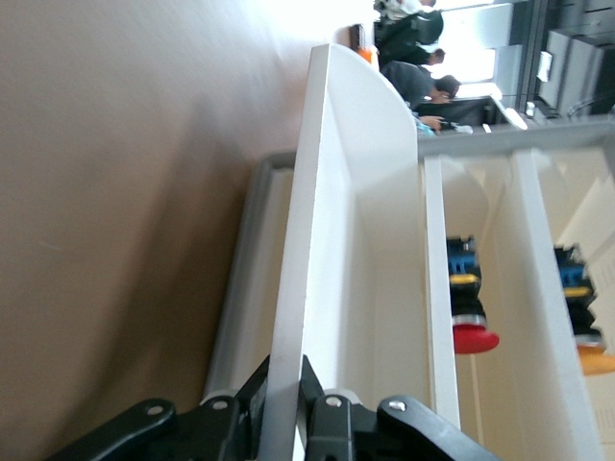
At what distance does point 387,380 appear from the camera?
32.2cm

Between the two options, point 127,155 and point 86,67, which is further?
point 127,155

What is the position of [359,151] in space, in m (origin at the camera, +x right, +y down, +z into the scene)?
(0.039, -0.066, 0.293)

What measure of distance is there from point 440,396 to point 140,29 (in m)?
0.262

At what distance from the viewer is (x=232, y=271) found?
287 mm

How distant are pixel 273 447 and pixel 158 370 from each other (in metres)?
0.109

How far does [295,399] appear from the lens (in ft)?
0.427

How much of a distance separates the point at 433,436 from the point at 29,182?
0.160 meters

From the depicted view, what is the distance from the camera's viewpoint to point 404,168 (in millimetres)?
297

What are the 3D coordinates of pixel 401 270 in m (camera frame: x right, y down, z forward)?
(0.091, 0.036, 0.373)

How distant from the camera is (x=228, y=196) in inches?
11.23

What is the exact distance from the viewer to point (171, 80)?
0.716 feet

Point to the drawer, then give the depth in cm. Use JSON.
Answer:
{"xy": [327, 251], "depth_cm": 25.2}

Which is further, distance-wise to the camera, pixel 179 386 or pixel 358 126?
pixel 358 126

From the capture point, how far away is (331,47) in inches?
9.18

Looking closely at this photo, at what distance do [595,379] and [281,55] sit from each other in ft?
1.342

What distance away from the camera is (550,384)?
213 millimetres

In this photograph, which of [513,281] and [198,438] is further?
[513,281]
